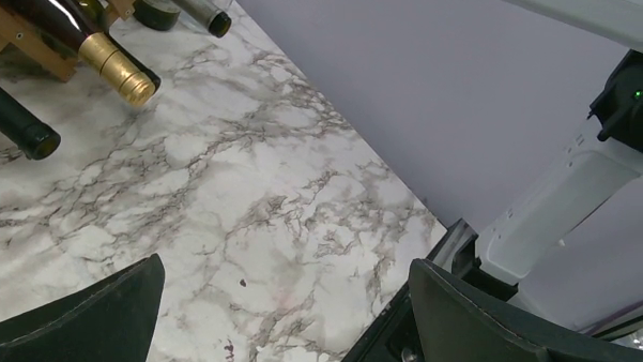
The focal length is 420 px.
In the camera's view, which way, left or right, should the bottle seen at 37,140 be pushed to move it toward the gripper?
right

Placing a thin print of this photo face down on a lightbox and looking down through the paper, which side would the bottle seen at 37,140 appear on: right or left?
right

